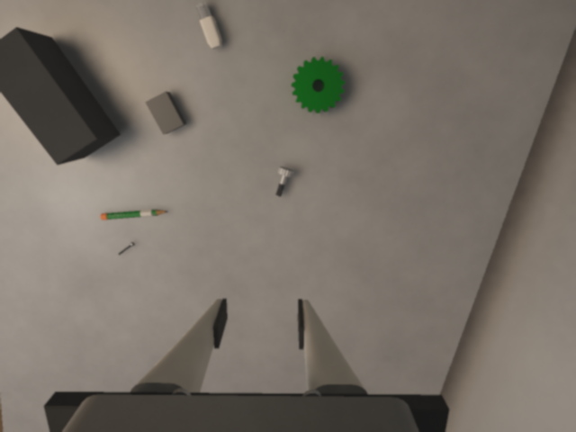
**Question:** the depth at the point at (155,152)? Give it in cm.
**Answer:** 43

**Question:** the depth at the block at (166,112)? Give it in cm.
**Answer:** 41

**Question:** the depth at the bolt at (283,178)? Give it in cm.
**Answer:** 43

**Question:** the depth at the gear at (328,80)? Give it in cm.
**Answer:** 39

